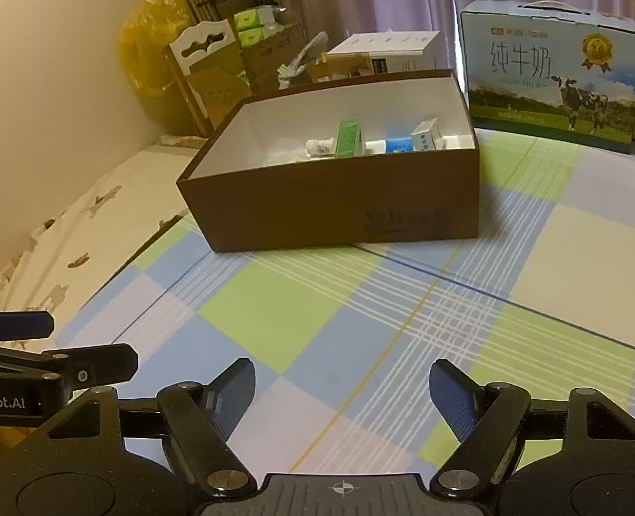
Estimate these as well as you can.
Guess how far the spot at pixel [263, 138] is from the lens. Roughly 26 in
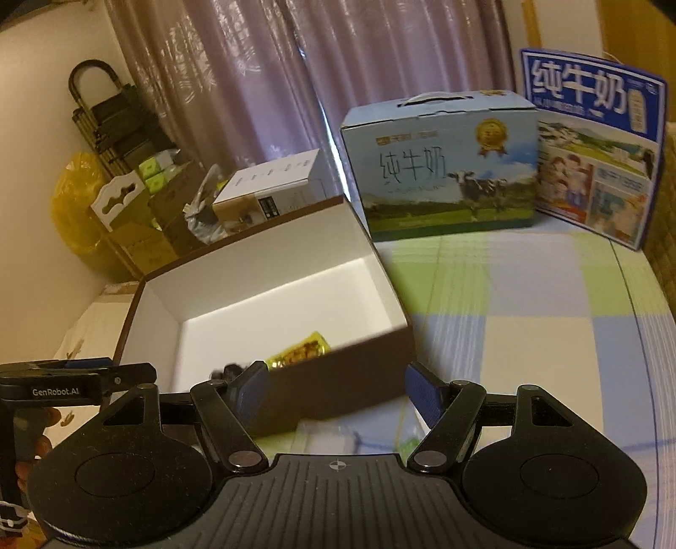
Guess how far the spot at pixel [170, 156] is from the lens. Roughly 48 in
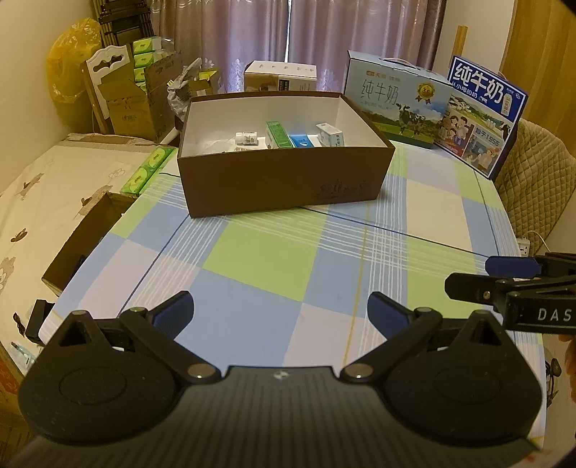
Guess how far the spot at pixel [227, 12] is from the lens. Roughly 49 in
